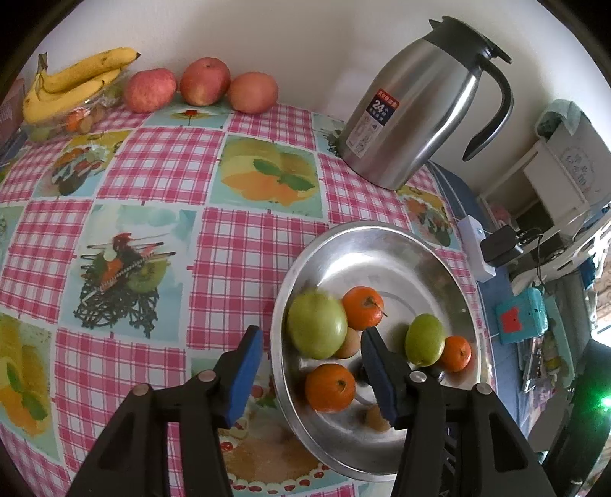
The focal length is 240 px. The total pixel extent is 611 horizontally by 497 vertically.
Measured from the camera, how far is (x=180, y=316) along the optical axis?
149mm

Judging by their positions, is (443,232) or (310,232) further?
(443,232)

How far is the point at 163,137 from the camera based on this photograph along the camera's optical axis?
20.3 centimetres

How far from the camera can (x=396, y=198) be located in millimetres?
309

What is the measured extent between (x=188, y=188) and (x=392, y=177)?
0.26m

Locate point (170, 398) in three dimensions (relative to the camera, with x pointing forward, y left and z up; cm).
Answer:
(6.1, 4.8, -4.5)

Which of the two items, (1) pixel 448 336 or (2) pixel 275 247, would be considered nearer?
(2) pixel 275 247

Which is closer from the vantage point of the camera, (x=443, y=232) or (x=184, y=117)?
(x=184, y=117)

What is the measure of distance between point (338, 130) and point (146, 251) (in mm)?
340

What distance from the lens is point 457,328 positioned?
0.748 feet

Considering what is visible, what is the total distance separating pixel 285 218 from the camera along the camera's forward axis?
219 millimetres

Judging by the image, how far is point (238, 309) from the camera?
6.62 inches

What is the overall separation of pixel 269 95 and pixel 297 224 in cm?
20.5

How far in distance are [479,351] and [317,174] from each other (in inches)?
11.05

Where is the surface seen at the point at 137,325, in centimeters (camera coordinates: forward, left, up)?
(13.3, 12.5, -4.0)

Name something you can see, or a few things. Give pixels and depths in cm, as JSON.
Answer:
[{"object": "big green fruit", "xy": [316, 324], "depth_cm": 14.3}, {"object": "steel plate", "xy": [367, 234], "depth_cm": 21.2}, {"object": "steel jug", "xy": [416, 111], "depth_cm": 20.5}]

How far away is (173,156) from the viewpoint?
19.8 cm

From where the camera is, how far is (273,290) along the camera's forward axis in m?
0.18
